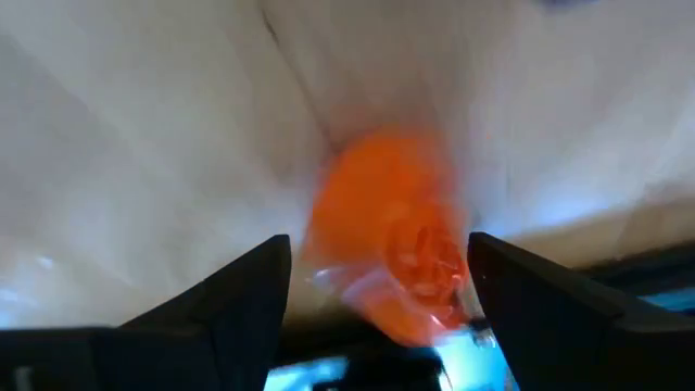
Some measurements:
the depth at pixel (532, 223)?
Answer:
About 13.6 cm.
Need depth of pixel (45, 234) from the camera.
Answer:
About 11.7 cm.
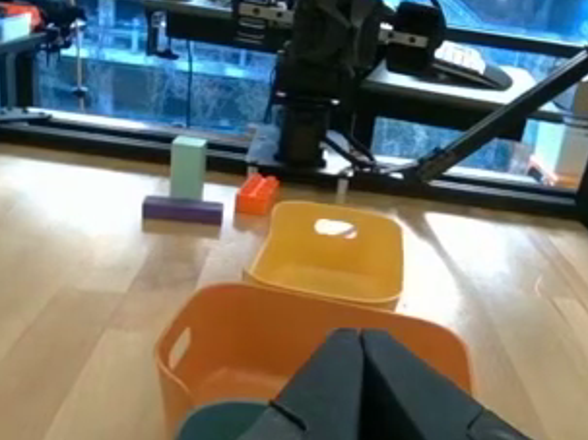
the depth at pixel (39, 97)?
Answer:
About 234.7 cm.
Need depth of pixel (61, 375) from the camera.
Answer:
About 37.3 cm.
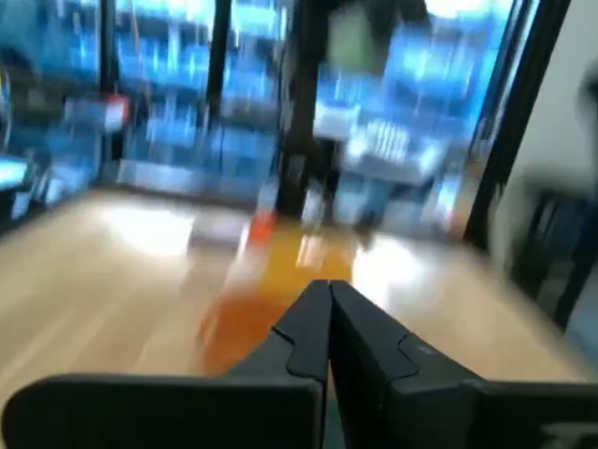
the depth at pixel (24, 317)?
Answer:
About 38.1 cm.
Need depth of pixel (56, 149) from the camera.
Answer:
About 290.4 cm.
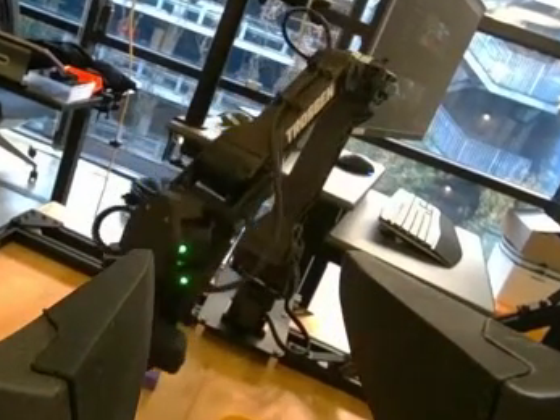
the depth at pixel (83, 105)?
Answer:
About 208.9 cm.
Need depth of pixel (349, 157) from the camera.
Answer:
About 140.4 cm.
